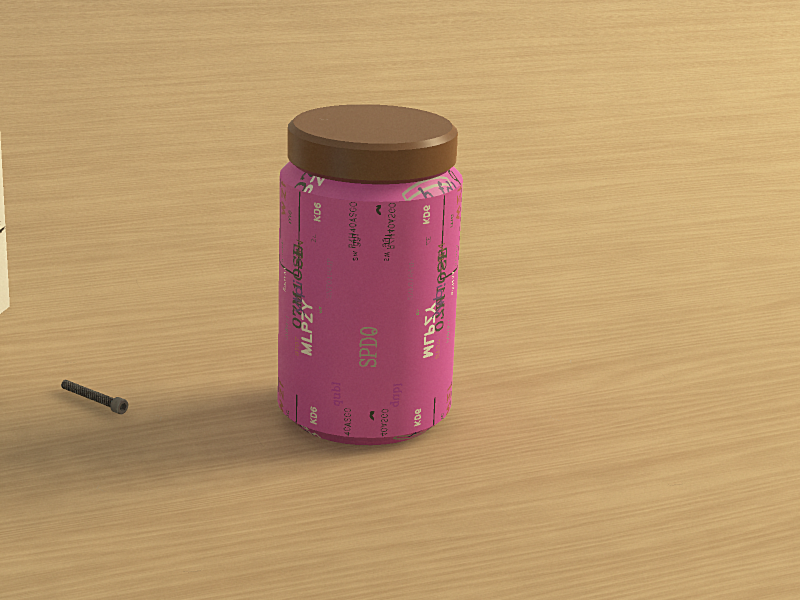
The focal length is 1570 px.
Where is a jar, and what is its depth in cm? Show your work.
Pixel: (368, 272)
Edge pixels: (363, 444), (373, 104)
Apparent span = sqrt((373 - 363)^2 + (444 - 104)^2) = 340 px
Physical span ≈ 13.1 cm
Distance = focal length * physical span / apparent span = 1570 * 13.1 / 340 = 60.5 cm
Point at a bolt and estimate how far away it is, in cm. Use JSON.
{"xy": [98, 397], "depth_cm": 61.9}
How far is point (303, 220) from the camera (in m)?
0.57
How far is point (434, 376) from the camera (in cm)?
59.3
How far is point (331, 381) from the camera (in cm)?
58.3
